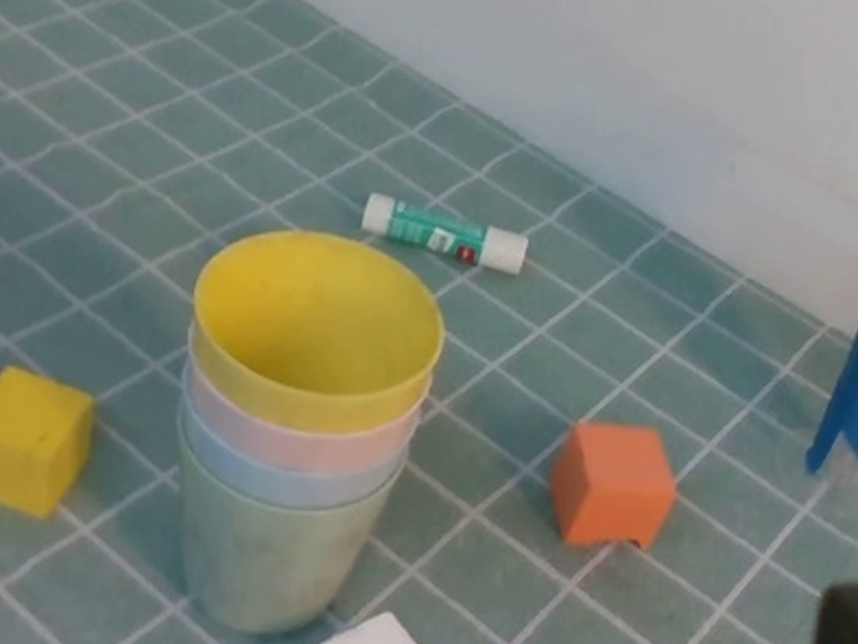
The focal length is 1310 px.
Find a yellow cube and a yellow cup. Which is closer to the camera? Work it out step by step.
Yellow cube: pixel (25, 437), depth ≈ 48.8 cm
Yellow cup: pixel (315, 332), depth ≈ 44.0 cm
Compare the depths: 44.0 < 48.8
Closer: yellow cup
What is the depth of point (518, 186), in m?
0.71
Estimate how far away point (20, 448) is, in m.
0.48
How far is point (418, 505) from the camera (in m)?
0.54
